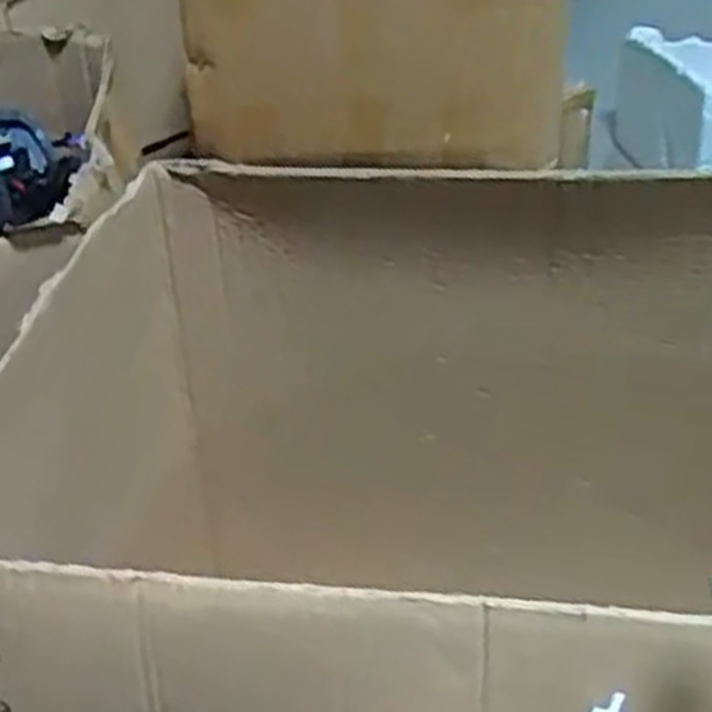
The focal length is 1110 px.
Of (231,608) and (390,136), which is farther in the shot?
(390,136)

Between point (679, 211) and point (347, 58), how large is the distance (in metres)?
0.42

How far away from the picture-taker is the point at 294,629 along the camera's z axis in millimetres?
498

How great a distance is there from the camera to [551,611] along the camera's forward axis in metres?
0.48

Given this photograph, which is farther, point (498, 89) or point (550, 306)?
point (498, 89)

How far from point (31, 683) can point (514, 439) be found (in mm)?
543

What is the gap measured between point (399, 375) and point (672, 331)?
8.98 inches

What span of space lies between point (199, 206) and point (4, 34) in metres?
0.49

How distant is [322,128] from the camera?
45.56 inches

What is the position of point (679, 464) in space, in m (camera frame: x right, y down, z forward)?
(0.275, 0.092, 0.962)

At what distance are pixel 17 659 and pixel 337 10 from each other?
75.0 centimetres

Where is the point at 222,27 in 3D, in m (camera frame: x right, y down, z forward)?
(-0.134, -0.329, 1.112)

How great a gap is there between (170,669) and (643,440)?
54.9 centimetres

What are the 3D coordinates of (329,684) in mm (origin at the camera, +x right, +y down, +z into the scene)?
(-12, 152, 510)

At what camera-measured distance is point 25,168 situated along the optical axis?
1.06 meters

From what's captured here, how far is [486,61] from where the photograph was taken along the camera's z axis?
42.97 inches

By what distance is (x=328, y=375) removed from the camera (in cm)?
97.6

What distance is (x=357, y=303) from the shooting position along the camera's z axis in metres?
0.94

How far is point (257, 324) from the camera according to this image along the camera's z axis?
96.1cm

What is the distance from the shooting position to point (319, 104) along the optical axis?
1143 millimetres

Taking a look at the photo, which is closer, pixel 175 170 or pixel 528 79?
pixel 175 170

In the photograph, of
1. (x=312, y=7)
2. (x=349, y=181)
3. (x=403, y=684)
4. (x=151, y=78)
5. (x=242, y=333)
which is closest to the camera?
(x=403, y=684)

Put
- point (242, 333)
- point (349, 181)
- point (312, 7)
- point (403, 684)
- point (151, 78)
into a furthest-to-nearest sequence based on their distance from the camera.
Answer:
point (151, 78), point (312, 7), point (242, 333), point (349, 181), point (403, 684)
